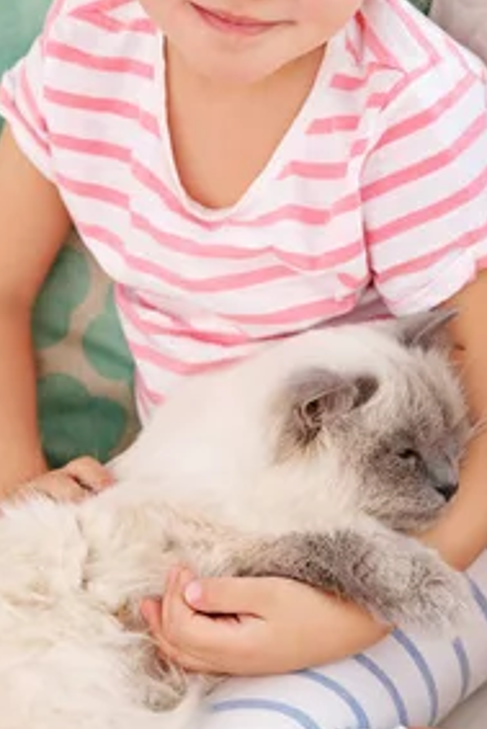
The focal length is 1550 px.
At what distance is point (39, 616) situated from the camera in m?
1.00

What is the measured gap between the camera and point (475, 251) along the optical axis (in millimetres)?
1071

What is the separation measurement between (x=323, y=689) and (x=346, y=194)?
1.11 feet

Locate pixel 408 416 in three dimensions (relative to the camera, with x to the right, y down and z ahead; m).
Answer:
(0.11, 0.03, 1.04)

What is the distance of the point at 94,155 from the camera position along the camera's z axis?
46.0 inches

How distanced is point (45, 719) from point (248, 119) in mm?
446

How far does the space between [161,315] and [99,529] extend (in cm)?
21

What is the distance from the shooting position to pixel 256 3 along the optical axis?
0.97 meters

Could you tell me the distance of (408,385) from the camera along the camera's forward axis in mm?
1047

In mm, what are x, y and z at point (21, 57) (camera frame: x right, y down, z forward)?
(-176, -244, 1222)

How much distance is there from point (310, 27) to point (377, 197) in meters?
0.15

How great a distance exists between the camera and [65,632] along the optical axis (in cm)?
100

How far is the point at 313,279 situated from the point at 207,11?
227mm

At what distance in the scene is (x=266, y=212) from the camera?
3.65 feet

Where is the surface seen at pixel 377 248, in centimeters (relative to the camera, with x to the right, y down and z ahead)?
(10, -8, 110)

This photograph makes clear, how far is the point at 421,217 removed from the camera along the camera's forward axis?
1078mm

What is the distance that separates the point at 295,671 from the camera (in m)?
1.02

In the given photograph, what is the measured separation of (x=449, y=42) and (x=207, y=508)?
1.24ft
